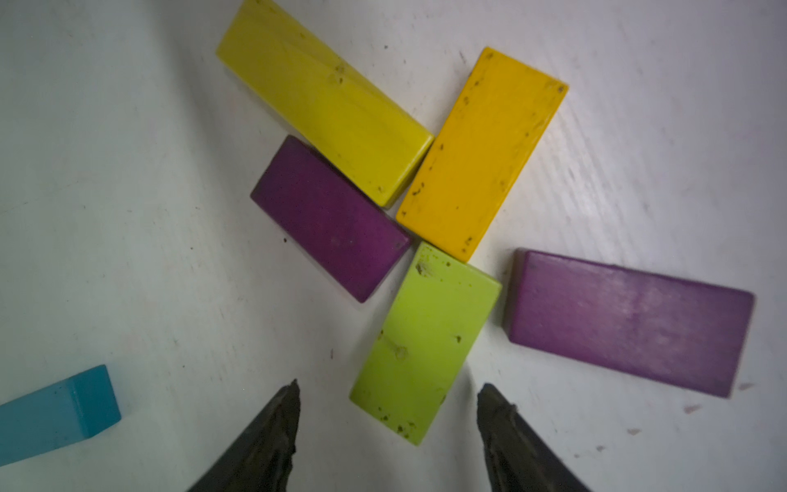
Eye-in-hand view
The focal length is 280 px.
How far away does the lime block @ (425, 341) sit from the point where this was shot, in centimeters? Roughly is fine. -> around 10 centimeters
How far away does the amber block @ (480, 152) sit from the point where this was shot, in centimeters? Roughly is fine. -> around 9 centimeters
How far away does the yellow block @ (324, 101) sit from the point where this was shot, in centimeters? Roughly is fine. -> around 10 centimeters
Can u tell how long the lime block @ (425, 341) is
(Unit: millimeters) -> around 62 millimeters
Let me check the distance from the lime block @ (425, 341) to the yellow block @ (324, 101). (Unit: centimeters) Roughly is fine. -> around 9 centimeters
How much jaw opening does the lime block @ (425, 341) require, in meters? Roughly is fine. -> around 0.03 meters
